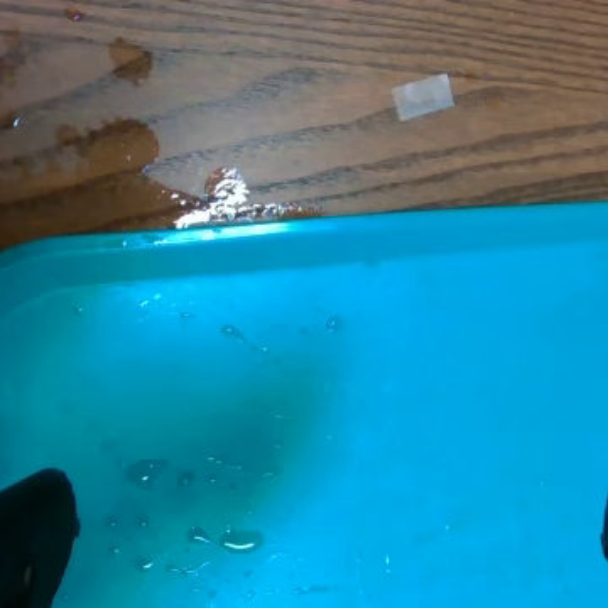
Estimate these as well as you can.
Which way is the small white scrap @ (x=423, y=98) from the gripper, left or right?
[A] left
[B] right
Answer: [B]
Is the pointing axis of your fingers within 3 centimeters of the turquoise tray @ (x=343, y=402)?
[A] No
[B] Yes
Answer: [A]
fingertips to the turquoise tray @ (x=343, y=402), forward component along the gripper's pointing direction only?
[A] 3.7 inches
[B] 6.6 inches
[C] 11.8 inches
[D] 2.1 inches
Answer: [A]
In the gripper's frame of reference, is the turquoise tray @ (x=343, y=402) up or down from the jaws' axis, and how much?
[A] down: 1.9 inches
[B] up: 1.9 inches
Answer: [A]
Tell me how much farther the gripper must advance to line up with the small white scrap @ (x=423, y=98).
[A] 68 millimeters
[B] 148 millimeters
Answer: [B]
